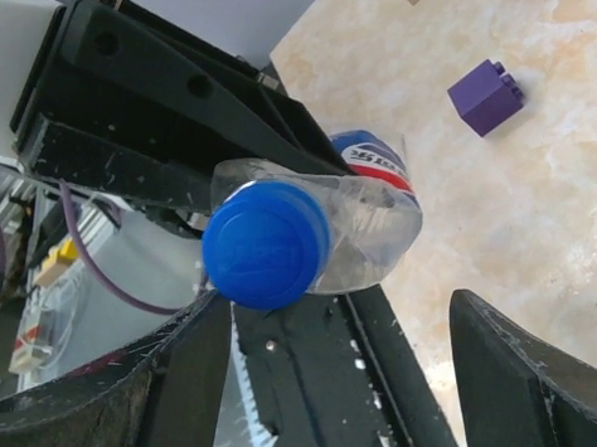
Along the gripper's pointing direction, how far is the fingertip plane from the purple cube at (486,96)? Around 237 millimeters to go.
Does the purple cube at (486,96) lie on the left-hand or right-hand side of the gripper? The purple cube at (486,96)? right.
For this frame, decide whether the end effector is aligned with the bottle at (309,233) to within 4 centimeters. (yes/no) Yes.
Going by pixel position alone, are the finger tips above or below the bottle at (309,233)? The finger tips appear below the bottle at (309,233) in the picture.
